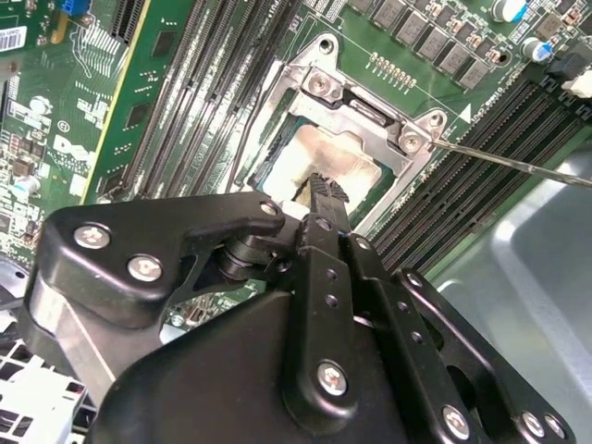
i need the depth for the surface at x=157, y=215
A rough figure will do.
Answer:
I'd say 8 cm.
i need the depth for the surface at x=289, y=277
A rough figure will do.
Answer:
I'd say 10 cm.
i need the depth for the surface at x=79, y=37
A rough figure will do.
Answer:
I'd say 14 cm.
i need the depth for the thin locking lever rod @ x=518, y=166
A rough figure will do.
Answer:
I'd say 11 cm.
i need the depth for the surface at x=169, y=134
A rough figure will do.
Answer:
I'd say 16 cm.
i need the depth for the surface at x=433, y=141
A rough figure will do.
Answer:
I'd say 16 cm.
